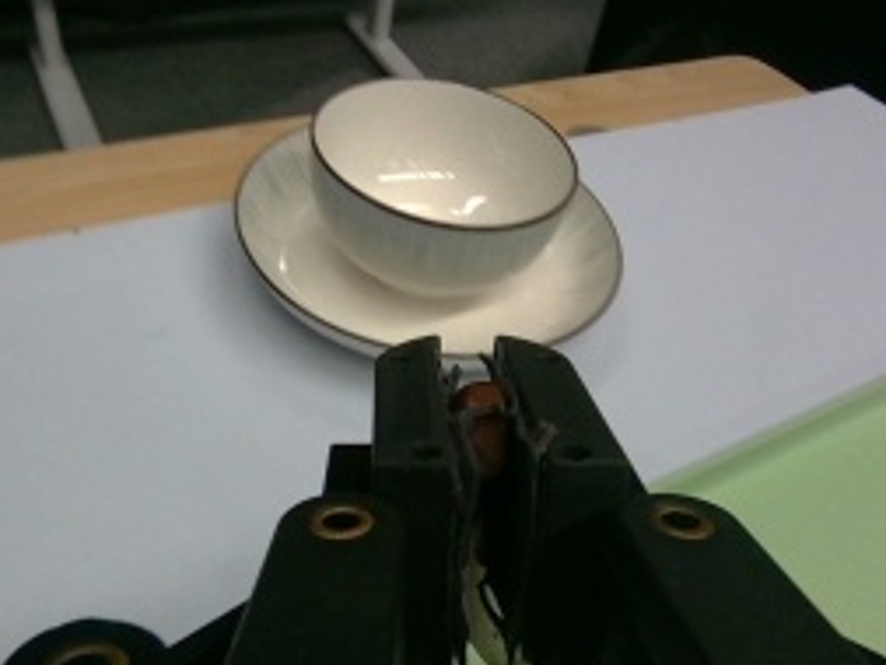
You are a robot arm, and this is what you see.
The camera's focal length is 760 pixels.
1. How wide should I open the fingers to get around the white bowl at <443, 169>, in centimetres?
11.0
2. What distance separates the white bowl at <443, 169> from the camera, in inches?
14.4
